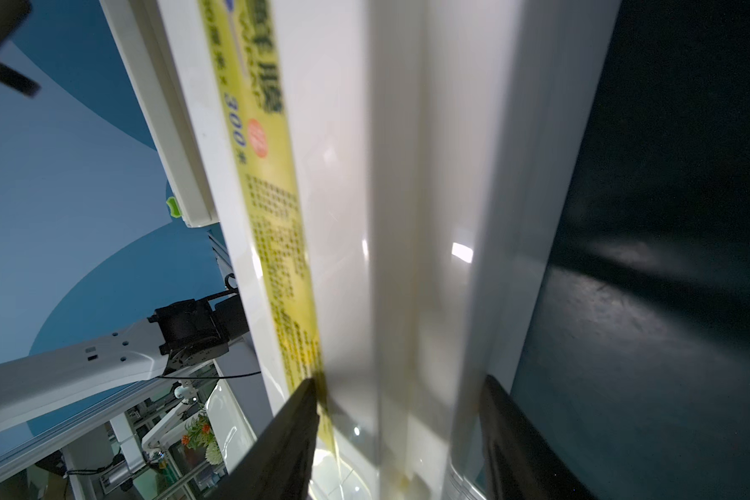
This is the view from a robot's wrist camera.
Question: I want to touch the label. How should I move, in my own frame?
Answer: Left by 31 mm, up by 98 mm and forward by 4 mm

